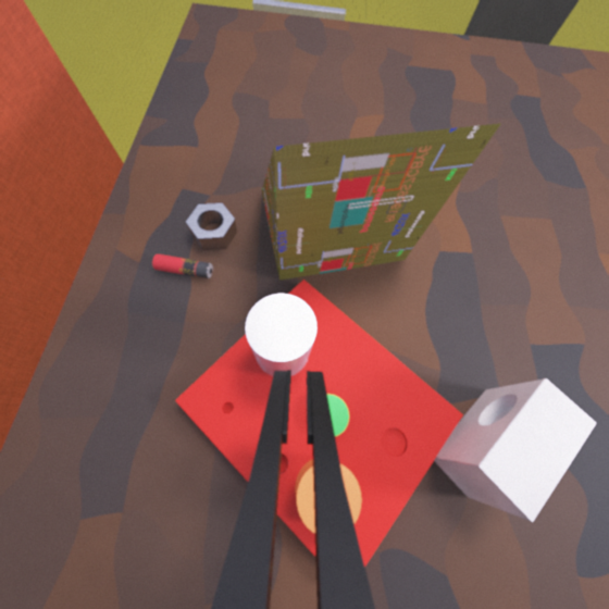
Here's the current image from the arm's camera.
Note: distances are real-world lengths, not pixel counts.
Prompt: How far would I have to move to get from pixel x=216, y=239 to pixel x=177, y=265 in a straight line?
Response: 1.7 inches

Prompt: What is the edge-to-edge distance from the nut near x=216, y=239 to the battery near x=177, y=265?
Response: 0.7 inches

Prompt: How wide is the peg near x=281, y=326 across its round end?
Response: 1.7 inches

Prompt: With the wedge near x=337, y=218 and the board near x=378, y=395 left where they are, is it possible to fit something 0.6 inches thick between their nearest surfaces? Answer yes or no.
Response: no

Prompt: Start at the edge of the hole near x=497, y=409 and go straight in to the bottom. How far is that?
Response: 0.4 inches

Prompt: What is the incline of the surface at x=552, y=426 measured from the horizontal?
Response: 0 degrees

